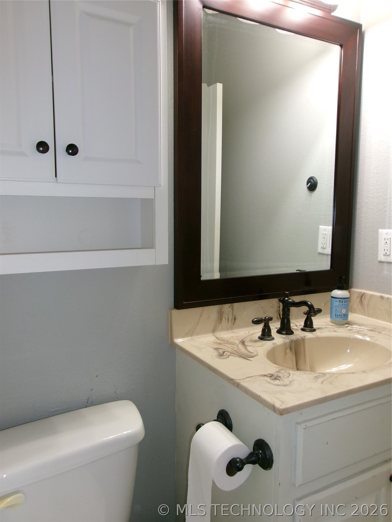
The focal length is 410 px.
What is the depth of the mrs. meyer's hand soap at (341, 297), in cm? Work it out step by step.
Opposite edges: (341, 275), (338, 324)
Actual size ≈ 18.7 cm
Size in pixels = √((341 - 338)² + (324 - 275)²) = 49 px
Distance from the camera = focal length × actual size / size in pixels = 410 × 18.7 / 49 = 156.5 cm
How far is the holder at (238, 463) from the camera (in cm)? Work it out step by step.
Opposite edges: (222, 409), (237, 472)
Actual size ≈ 15.9 cm
Size in pixels = √((237 - 222)² + (472 - 409)²) = 65 px
Distance from the camera = focal length × actual size / size in pixels = 410 × 15.9 / 65 = 100.3 cm
